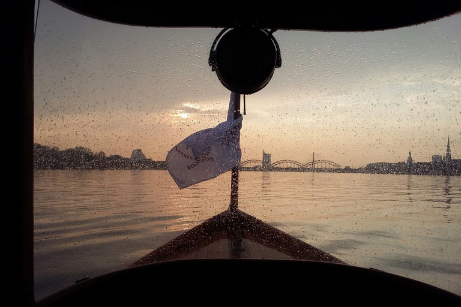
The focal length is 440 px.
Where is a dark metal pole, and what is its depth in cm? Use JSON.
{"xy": [236, 168], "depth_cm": 308.8}
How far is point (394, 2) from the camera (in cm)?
186.5
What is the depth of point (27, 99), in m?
1.393
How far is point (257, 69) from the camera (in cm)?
195.7
